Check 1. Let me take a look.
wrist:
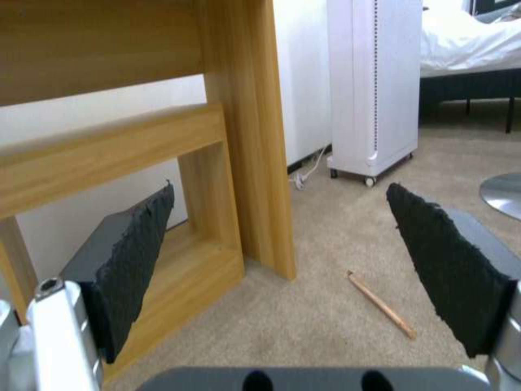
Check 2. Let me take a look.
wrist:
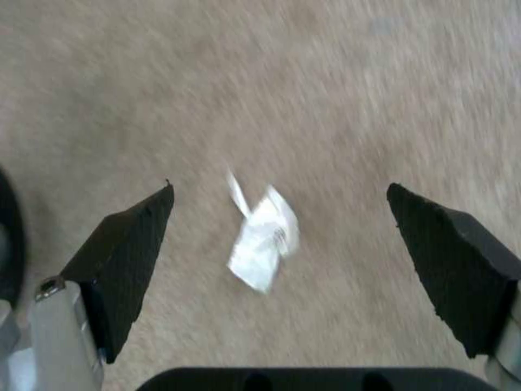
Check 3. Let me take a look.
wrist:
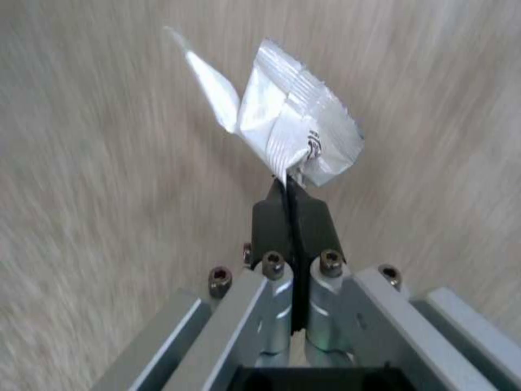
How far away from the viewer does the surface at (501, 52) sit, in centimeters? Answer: about 15.0 centimeters
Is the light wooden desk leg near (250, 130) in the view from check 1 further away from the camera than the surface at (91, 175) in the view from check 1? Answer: yes
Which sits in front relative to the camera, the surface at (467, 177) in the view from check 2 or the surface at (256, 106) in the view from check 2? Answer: the surface at (467, 177) in the view from check 2
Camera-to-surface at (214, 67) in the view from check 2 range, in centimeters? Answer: about 33.8 centimeters
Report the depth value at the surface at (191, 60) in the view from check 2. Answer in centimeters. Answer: about 34.9 centimeters
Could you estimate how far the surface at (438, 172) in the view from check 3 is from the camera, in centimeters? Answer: about 14.8 centimeters
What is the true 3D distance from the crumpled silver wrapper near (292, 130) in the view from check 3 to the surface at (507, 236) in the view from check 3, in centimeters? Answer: about 12.0 centimeters
